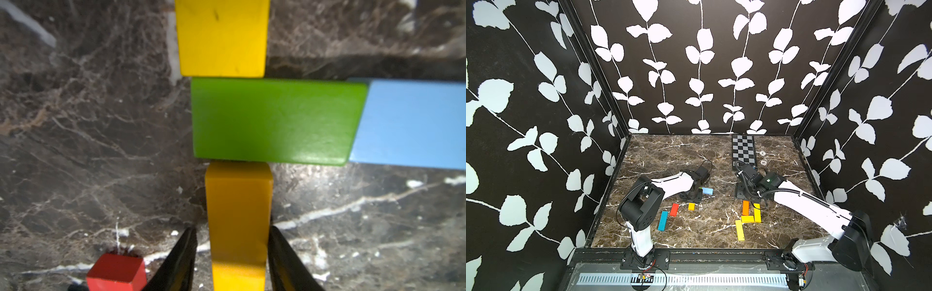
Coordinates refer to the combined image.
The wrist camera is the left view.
In the gripper's own coordinates, how far up or down is the green block at pixel (x=276, y=121) from its approach axis in inches? Round it.
Up: 3 in.
Give the depth of the short amber block at pixel (x=238, y=213) relative to the camera. Answer in inches. Round it.
3 in.
Is the gripper currently to the right of the green block at pixel (x=276, y=121), so that it must move left?
No.
In tool terms, how much left/right and up/down until the tool tip points at the long yellow block at pixel (x=221, y=37) in inches? Round it.
Left: 0 in, up: 4 in.
how should the end effector move to reach the light blue block at pixel (x=413, y=122), relative to itself
Answer in inches. Round it.
Right: 3 in, up: 3 in, back: 0 in.
In the wrist-mounted camera's frame, is an up or a down shift needed to point at the short amber block at pixel (x=238, y=213)?
Up.
